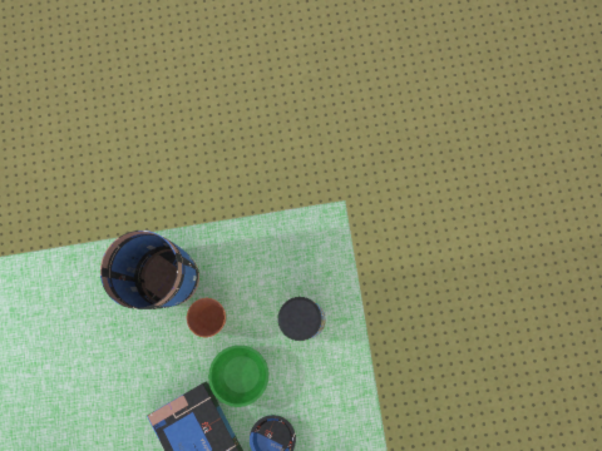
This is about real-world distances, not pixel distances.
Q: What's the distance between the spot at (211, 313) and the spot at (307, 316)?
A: 20 cm
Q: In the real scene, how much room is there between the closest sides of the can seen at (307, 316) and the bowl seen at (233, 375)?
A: 5 cm
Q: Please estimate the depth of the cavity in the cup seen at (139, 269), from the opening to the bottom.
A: 14 cm
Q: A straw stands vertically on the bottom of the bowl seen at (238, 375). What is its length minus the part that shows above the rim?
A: 2 cm
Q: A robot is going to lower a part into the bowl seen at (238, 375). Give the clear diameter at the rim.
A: 7 cm
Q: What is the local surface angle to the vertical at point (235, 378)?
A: 90°
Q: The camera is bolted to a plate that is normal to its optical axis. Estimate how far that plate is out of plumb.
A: 80°
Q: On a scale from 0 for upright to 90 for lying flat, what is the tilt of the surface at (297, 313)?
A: 90°
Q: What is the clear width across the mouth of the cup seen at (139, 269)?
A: 9 cm
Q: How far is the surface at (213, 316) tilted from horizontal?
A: 0°
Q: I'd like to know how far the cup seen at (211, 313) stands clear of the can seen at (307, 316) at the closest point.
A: 8 cm
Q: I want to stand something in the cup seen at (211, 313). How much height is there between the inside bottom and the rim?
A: 4 cm
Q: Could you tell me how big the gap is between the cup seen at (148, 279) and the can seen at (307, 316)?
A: 13 cm
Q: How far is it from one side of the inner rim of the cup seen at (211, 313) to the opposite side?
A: 5 cm
